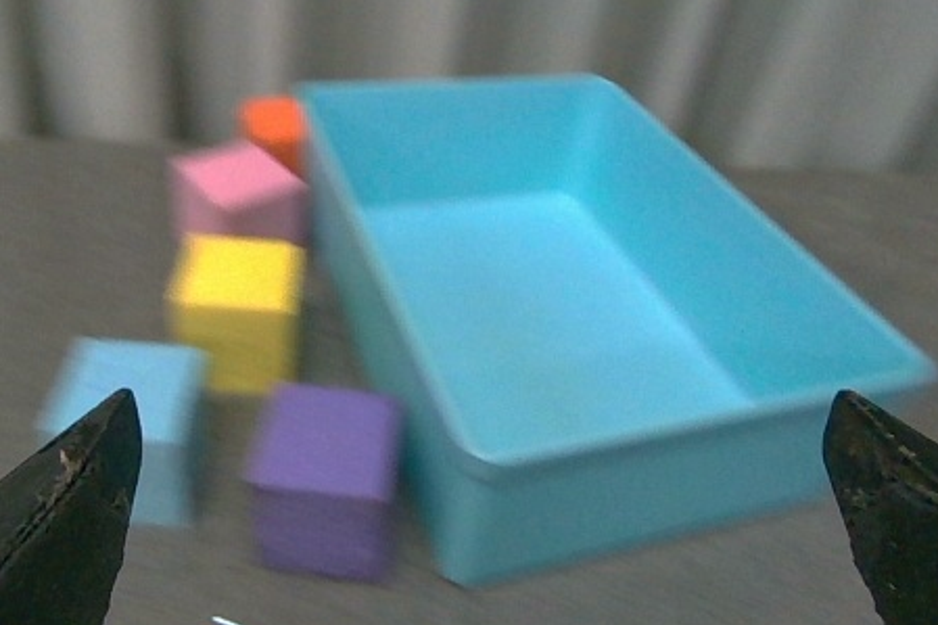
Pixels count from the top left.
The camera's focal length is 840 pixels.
Q: between the pink cube at 226,189 and the purple cube at 320,475 which is further from camera
A: pink cube
Q: Width of the purple cube at 320,475 greater than 4.2 cm? True or false?
A: True.
